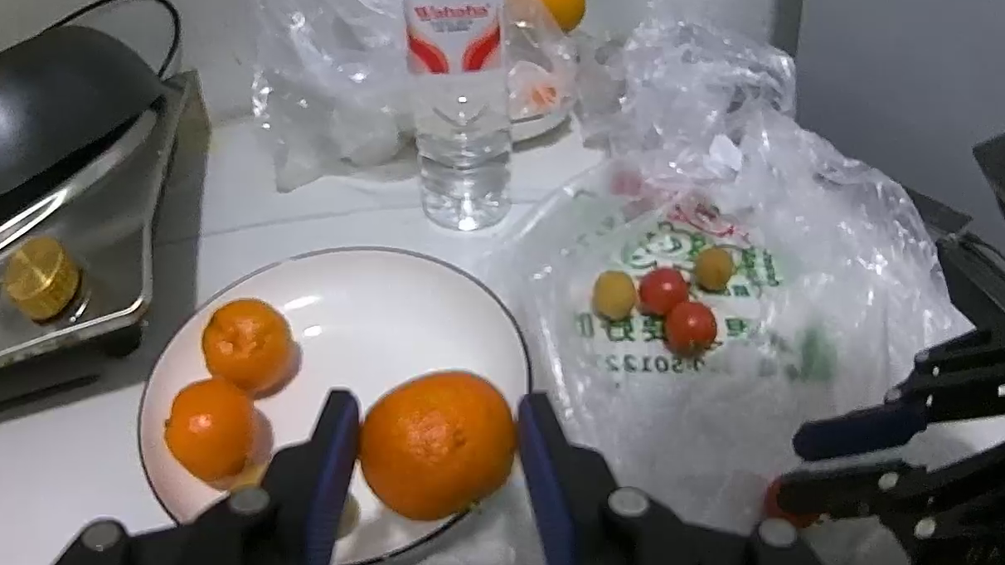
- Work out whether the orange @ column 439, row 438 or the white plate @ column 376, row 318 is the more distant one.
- The white plate
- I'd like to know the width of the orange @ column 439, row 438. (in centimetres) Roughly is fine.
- Approximately 4 cm
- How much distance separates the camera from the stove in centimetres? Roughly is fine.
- Approximately 19 cm
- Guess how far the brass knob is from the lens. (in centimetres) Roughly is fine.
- Approximately 19 cm
